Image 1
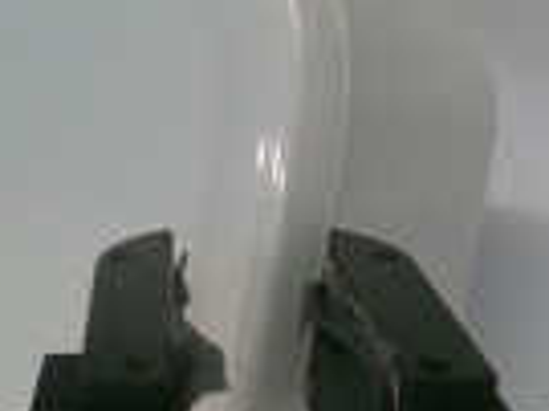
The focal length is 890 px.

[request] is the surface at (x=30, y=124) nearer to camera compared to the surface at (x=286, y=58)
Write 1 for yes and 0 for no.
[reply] 0
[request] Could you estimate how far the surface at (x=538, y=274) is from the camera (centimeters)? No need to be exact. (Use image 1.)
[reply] 18
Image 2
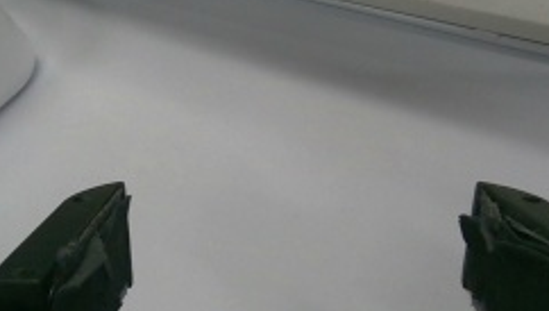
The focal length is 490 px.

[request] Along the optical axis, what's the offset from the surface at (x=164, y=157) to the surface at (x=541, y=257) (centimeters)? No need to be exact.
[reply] -15
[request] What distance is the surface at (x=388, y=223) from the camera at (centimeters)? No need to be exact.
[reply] 18
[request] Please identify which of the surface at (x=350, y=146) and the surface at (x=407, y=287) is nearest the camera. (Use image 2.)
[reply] surface at (x=407, y=287)
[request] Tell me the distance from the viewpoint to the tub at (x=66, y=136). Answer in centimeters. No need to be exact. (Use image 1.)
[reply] 13
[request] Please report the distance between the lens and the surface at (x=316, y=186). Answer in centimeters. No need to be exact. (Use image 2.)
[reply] 20
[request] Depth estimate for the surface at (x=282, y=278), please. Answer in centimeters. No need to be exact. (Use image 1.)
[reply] 9
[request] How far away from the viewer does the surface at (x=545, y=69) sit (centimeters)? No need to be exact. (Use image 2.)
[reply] 20
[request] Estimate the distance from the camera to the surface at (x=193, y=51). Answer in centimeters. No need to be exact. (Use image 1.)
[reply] 10
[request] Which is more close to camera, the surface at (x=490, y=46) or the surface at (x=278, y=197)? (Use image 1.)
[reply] surface at (x=278, y=197)
